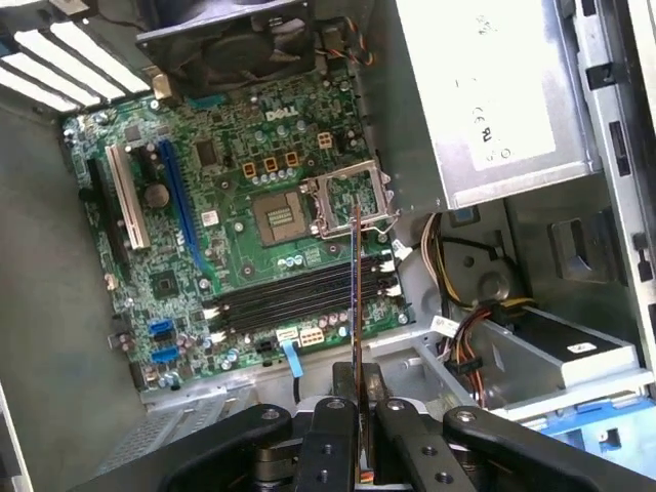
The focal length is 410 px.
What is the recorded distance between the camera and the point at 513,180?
0.204 metres

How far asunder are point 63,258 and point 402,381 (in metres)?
0.297

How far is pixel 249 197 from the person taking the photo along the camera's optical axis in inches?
13.52

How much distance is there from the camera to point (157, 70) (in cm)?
30.5

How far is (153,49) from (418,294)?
0.271 meters

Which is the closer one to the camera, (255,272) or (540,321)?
(540,321)

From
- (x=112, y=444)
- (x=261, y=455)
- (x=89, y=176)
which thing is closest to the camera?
(x=261, y=455)

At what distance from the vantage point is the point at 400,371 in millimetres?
367

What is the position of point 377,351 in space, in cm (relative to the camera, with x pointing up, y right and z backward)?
(-8.9, 4.3, -35.8)

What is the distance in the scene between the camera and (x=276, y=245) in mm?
345

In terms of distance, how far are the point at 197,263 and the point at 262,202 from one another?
3.02 inches

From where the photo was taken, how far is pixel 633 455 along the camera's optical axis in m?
0.201

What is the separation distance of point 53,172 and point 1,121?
50mm

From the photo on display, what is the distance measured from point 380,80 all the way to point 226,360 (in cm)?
25.6

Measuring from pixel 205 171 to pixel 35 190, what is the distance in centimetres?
12.3

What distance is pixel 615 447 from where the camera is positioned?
0.662 feet

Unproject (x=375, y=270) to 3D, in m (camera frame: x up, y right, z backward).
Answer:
(-0.016, 0.039, -0.341)

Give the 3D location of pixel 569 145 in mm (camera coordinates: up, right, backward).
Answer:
(54, 122, -204)

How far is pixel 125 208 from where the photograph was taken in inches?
12.89

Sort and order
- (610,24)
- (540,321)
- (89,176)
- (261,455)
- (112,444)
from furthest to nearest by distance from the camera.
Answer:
(89,176)
(112,444)
(540,321)
(610,24)
(261,455)

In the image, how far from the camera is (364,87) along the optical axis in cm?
33.8

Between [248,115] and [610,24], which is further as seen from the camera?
[248,115]
